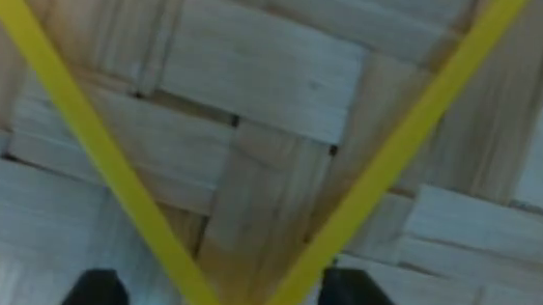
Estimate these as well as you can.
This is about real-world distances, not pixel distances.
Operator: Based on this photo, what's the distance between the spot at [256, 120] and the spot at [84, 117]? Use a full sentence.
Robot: The actual distance between the spot at [256, 120] and the spot at [84, 117] is close to 2 cm.
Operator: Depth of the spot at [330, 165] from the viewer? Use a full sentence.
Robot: The spot at [330, 165] appears at a camera distance of 13 cm.
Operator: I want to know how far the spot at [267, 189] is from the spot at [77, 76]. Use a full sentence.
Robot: Taking depth into account, the spot at [267, 189] and the spot at [77, 76] are 3 cm apart.
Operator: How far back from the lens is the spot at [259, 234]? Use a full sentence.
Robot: The spot at [259, 234] sits 13 cm from the camera.
